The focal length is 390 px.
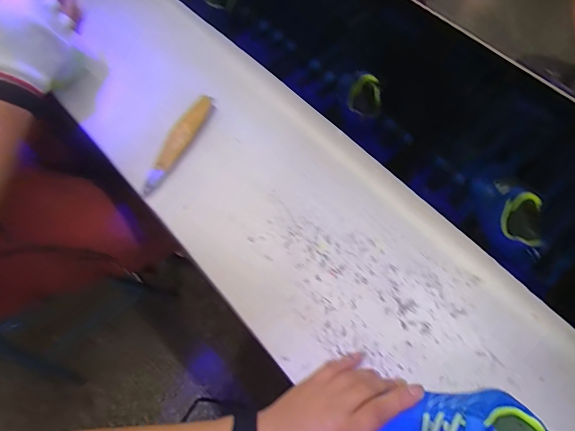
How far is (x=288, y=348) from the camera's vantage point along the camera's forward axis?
42.9 cm

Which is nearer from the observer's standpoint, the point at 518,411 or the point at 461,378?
the point at 518,411

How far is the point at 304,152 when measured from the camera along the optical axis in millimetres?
519

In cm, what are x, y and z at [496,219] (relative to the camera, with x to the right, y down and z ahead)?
(27.4, 0.5, 50.4)

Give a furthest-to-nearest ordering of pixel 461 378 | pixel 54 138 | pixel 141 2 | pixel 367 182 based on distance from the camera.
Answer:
pixel 54 138 > pixel 141 2 > pixel 367 182 > pixel 461 378

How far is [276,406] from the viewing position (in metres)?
0.38

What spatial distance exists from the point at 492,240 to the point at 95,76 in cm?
61.1

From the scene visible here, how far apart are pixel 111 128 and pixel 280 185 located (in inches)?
11.28

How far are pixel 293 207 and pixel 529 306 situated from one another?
11.51 inches

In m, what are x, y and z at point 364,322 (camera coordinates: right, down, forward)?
(0.087, 0.119, 0.434)

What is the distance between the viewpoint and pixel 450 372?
1.342 ft

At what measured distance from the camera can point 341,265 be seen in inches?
18.25

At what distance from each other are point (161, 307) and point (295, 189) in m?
0.82

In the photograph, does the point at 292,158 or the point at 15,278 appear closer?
the point at 292,158

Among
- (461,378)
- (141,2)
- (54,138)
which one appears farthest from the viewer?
(54,138)

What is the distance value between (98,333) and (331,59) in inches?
39.47

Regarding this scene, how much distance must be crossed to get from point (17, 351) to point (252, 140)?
105.1 centimetres

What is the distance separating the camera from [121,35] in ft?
1.88

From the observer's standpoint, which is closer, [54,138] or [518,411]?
[518,411]

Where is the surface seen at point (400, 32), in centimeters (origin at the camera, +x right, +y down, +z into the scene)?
(22.7, -36.8, 78.0)

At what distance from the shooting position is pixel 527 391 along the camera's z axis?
0.40 meters

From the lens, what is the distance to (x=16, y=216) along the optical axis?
511mm

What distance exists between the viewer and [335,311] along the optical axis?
0.44 metres
